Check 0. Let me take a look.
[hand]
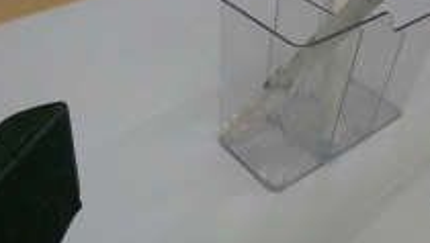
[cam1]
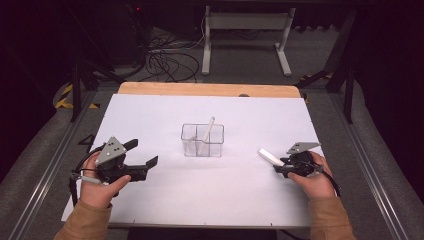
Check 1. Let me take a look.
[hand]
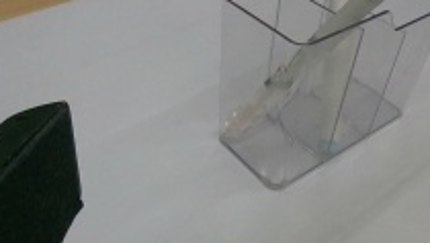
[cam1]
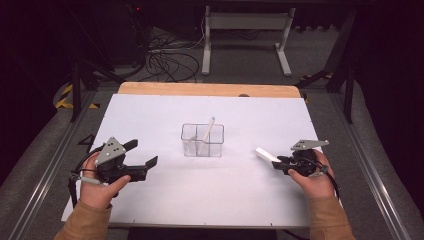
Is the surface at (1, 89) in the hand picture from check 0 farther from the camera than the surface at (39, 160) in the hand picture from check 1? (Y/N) Y
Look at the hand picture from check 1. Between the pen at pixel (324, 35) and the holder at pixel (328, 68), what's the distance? 0.7 inches
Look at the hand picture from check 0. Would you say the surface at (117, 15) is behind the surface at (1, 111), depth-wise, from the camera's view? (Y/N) Y
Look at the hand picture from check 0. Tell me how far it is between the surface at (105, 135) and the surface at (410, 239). 7.8 inches
